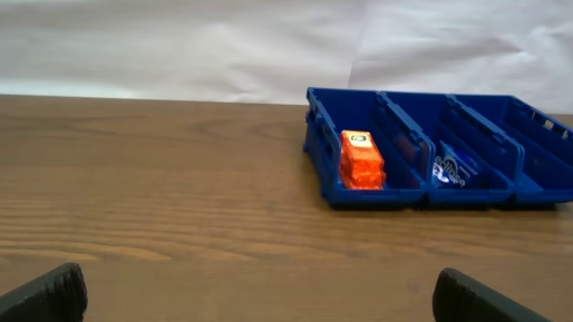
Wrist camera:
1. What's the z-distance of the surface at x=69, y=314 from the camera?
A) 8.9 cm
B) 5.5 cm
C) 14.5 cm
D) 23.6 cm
A
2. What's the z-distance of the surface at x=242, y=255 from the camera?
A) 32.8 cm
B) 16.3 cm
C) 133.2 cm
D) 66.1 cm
A
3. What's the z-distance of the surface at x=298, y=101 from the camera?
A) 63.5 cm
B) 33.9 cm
A
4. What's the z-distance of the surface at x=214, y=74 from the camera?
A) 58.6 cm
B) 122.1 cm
A
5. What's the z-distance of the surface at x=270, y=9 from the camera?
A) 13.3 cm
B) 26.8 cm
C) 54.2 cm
C
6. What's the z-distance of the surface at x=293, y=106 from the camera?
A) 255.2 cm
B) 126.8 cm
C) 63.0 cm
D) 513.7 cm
C
